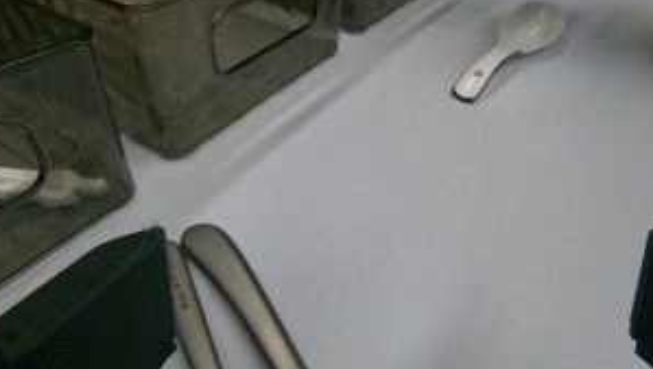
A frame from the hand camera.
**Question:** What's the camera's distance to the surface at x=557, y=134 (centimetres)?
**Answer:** Roughly 27.2 centimetres.

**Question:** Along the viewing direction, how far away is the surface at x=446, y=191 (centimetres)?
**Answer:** I'd estimate 23.4 centimetres.

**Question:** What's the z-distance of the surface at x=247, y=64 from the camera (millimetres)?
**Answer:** The camera is 255 millimetres from the surface at x=247, y=64.

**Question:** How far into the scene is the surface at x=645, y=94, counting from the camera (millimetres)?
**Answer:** Depth: 307 millimetres.

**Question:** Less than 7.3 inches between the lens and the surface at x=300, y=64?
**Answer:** No

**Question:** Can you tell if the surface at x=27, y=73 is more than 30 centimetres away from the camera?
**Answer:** No

